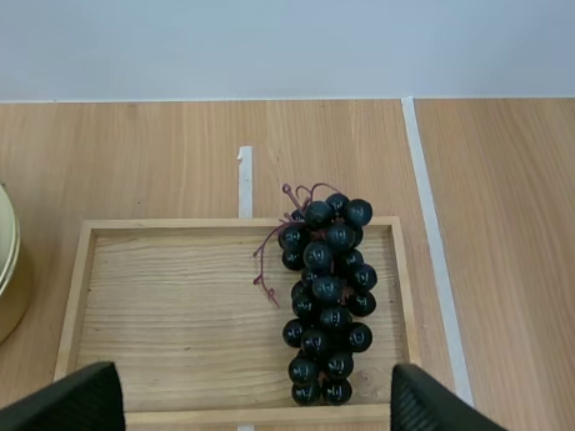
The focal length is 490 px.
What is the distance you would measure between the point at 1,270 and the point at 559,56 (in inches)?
19.95

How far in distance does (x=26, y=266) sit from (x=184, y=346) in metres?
0.140

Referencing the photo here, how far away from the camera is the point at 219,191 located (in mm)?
442

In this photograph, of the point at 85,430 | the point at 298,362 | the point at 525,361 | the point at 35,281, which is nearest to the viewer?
the point at 85,430

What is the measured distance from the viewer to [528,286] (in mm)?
396

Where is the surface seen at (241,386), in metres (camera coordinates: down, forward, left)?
(0.125, 0.348, 0.033)

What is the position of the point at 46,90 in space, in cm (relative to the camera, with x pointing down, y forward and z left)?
(-11.9, 48.0, 22.9)

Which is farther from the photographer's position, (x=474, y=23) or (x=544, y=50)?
(x=544, y=50)

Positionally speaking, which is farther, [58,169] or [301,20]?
[58,169]

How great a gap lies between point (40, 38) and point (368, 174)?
0.305 metres

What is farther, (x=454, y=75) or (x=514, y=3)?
(x=454, y=75)

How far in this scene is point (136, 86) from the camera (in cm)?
48.0

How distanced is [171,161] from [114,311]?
15.1 cm

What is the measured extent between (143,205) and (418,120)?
27.6 cm

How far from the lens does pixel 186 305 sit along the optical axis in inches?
14.93

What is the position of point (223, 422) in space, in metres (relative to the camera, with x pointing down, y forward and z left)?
(0.144, 0.328, 0.045)

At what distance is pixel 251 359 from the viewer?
358mm

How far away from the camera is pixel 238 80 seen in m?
0.477

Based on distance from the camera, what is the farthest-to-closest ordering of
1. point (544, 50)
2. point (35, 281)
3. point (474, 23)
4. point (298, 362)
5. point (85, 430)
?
point (544, 50), point (474, 23), point (35, 281), point (298, 362), point (85, 430)

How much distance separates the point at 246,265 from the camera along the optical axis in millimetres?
396

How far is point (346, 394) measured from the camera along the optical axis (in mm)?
322

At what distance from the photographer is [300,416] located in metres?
0.325
